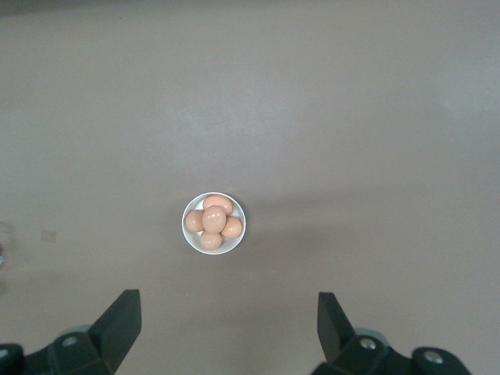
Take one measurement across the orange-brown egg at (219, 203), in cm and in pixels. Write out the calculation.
Actual span ≈ 5.4 cm
Endpoints: (205, 200), (232, 207)
Span in the image = √((232 - 205)² + (207 - 200)²) = 28 px
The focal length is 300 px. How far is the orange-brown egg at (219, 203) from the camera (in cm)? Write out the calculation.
Depth = focal length · actual span / span in the image = 300 · 5.4 / 28 = 57.9 cm
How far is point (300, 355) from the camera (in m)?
0.652
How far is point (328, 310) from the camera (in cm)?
12.8
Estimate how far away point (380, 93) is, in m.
0.597
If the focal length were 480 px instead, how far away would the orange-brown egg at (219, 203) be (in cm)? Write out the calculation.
Depth = focal length · actual span / span in the image = 480 · 5.4 / 28 = 92.6 cm
